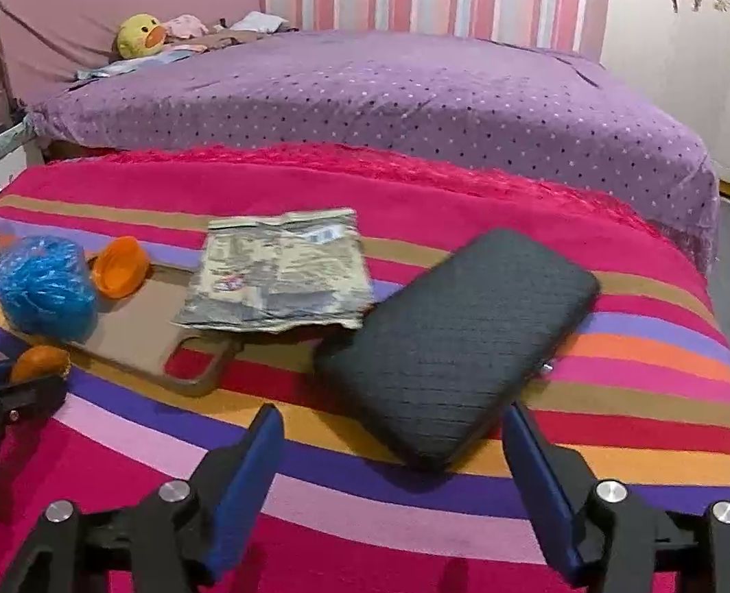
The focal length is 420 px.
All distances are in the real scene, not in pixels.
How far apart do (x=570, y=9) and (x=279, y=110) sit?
7.298 feet

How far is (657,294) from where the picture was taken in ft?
0.724

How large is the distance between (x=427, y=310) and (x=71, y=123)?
139.6 cm

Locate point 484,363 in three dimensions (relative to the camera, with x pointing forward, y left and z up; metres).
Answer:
(0.175, -0.051, -0.029)

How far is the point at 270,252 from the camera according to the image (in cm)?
22.8

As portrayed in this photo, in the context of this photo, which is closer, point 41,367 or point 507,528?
point 507,528

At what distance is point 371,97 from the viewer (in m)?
0.816

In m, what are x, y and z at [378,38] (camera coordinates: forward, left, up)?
(1.568, -0.042, 1.101)

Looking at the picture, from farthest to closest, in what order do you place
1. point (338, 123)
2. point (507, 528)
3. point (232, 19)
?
point (232, 19)
point (338, 123)
point (507, 528)

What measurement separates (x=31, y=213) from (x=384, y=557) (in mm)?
422

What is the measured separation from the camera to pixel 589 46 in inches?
73.47

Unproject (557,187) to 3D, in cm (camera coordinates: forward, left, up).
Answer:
(31.7, -15.9, 9.1)

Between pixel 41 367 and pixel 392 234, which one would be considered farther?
pixel 392 234

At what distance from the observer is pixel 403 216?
0.275m

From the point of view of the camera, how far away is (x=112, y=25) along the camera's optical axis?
1375 millimetres

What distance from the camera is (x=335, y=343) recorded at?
0.187 metres

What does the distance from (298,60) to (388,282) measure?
3.736 ft

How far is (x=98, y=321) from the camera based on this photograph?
0.707 ft

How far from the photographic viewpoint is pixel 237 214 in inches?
11.14

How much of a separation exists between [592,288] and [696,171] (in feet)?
2.450

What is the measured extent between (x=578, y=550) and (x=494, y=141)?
2.705 ft

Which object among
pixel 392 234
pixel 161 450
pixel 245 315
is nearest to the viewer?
pixel 161 450

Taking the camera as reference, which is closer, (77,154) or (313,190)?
(313,190)
